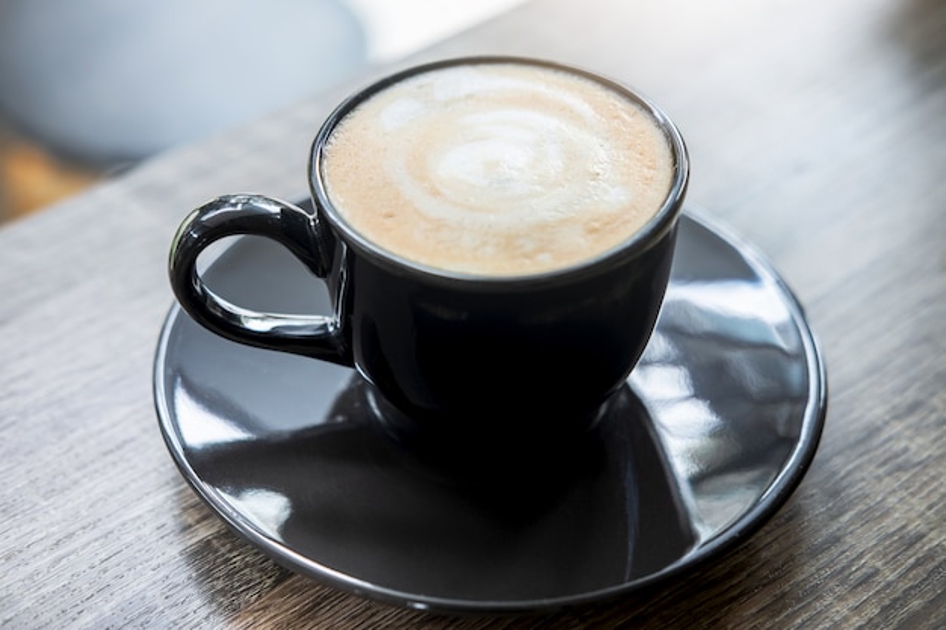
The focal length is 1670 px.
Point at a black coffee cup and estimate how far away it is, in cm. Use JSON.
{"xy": [451, 316], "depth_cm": 35.1}
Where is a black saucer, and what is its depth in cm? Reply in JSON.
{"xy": [535, 517], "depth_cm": 36.7}
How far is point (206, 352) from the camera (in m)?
0.41
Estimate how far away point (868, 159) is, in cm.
49.6
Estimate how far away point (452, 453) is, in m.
0.38
